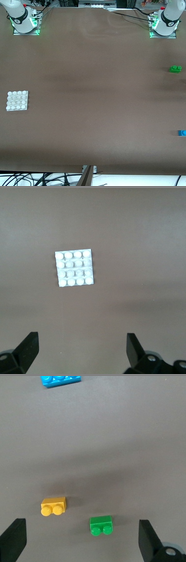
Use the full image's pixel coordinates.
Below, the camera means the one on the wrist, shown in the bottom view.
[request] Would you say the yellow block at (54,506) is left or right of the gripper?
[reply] Looks like left.
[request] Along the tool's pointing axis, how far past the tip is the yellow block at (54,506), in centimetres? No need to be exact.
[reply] Close to 34 centimetres.
